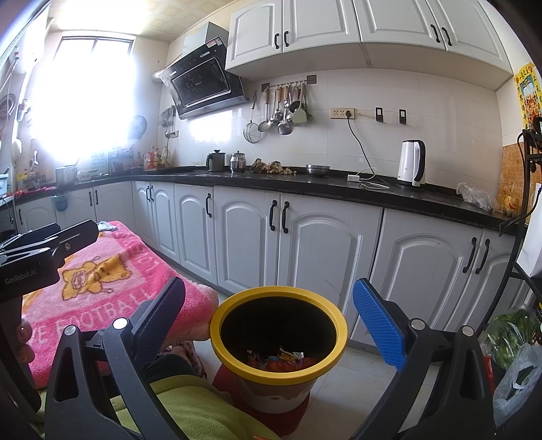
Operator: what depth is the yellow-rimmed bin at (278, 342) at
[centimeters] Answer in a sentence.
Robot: Seen from the camera, the yellow-rimmed bin at (278, 342) lies at a depth of 50.5cm.
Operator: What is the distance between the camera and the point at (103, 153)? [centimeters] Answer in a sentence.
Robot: The image puts the point at (103, 153) at a depth of 168.0cm.
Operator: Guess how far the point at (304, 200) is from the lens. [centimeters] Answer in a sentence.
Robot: Looking through the camera, the point at (304, 200) is about 76.3cm away.
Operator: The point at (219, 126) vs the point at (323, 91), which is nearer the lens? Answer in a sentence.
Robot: Measured from the camera, the closer of the point at (219, 126) and the point at (323, 91) is the point at (323, 91).
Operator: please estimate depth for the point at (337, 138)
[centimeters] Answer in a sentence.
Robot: The scene depth at the point at (337, 138) is 115.3cm.
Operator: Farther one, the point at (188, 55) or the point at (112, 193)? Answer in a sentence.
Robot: Of the point at (188, 55) and the point at (112, 193), the more distant from the viewpoint is the point at (112, 193).
